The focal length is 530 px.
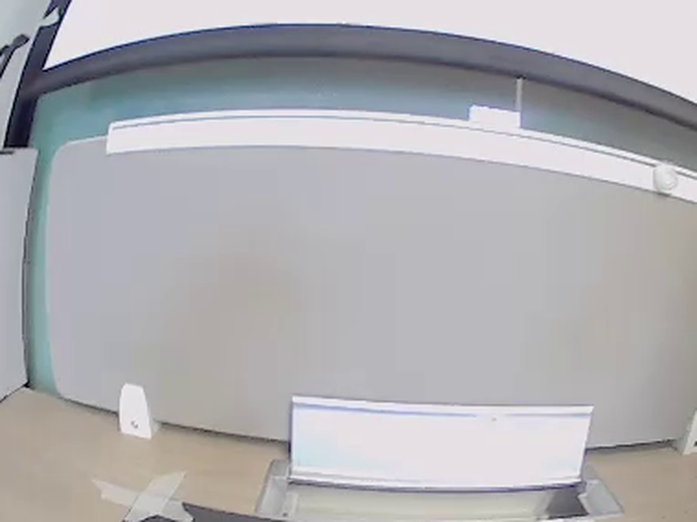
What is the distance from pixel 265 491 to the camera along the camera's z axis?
44.2cm

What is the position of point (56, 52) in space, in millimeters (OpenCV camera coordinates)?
(-401, -287, 460)

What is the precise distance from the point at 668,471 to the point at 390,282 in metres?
0.40

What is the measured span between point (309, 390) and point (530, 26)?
0.43 m

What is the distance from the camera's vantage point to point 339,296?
49.3 cm

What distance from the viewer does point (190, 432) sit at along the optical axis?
21.38 inches

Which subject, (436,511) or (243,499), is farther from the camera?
(436,511)

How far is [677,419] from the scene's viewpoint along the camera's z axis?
49.1 cm

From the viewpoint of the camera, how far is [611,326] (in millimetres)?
481

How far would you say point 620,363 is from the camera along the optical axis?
486mm

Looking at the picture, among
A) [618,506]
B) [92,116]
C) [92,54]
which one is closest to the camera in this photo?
[618,506]

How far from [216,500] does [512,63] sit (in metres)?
0.50

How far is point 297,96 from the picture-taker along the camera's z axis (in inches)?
20.99

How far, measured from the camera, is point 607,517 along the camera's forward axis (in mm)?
382

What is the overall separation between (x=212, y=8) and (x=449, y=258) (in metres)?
0.36

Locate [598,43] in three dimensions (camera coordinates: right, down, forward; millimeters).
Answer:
(251, -238, 433)

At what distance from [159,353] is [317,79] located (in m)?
0.34

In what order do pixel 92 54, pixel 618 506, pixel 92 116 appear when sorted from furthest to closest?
pixel 92 116 > pixel 92 54 > pixel 618 506

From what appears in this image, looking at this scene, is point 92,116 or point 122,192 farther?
point 92,116

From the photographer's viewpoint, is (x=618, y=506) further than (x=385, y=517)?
No

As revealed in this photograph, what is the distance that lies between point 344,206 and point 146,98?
30.2cm

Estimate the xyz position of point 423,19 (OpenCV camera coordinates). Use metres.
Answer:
(0.065, -0.237, 0.442)

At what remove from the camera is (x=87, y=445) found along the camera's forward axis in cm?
46.0
